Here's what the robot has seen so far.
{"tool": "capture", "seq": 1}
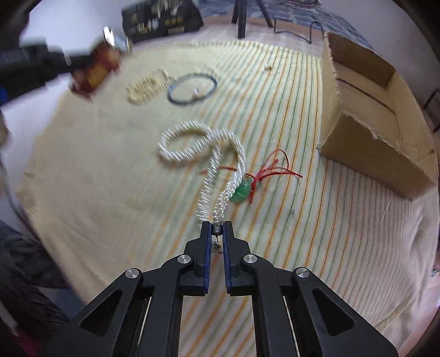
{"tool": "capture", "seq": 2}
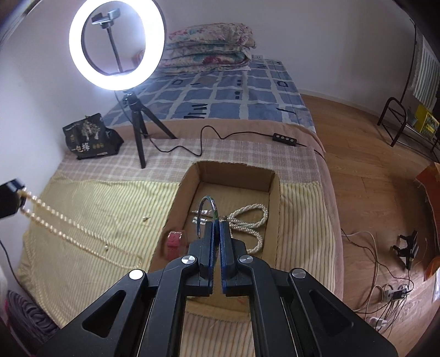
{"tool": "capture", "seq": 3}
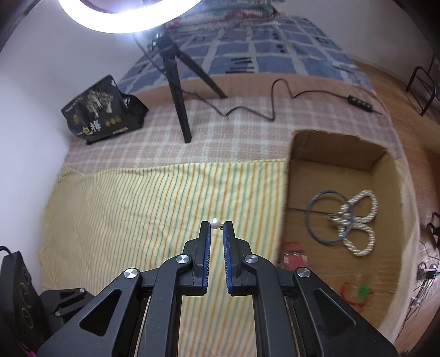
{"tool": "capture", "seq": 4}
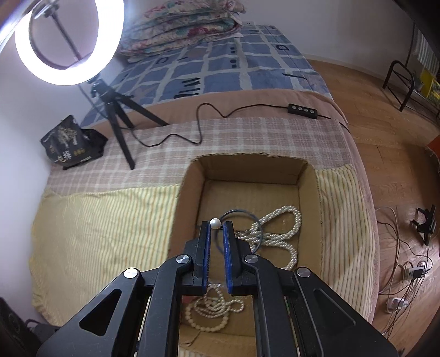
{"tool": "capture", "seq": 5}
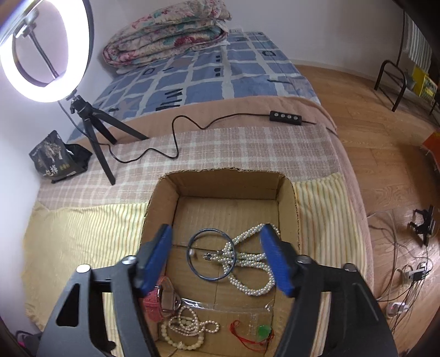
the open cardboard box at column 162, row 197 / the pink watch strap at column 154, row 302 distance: 13.7 cm
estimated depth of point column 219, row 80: 47.4 cm
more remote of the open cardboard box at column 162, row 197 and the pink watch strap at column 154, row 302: the open cardboard box
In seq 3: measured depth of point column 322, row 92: 28.5 cm
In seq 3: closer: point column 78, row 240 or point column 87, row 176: point column 78, row 240
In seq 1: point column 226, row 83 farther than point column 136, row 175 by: 3.0 cm
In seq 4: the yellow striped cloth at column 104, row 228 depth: 28.1 cm
